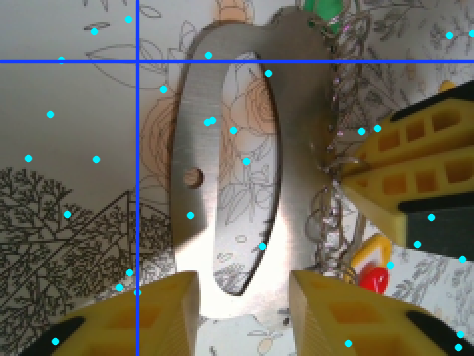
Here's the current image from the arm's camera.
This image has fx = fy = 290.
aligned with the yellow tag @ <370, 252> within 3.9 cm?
No
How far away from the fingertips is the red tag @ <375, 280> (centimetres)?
11.7 cm
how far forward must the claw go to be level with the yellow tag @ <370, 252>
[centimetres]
6.7 cm
